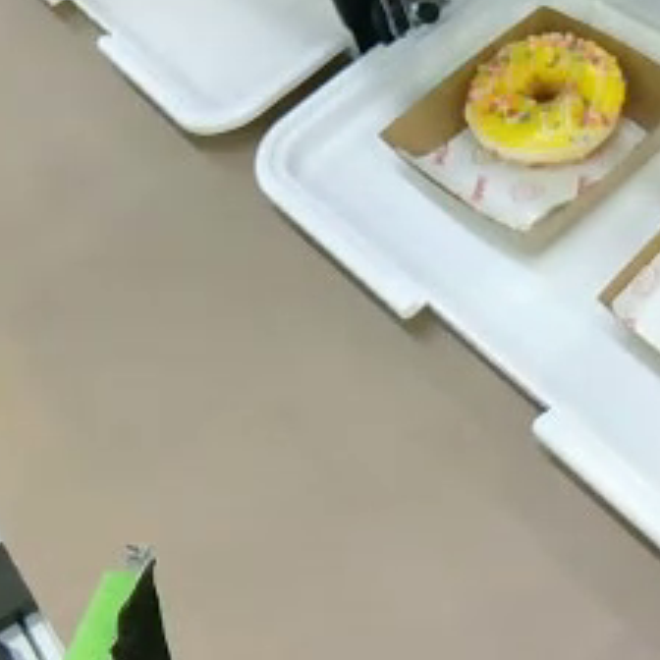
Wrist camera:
(1) Which image half, left or right, should the arm drop a lid in so it is on the other side from the yellow donut?
[a] left
[b] right
Solution: [a] left
(2) Suppose the left side of the image were blacked out. Would the yellow donut be hidden?
[a] no
[b] yes
Solution: [a] no
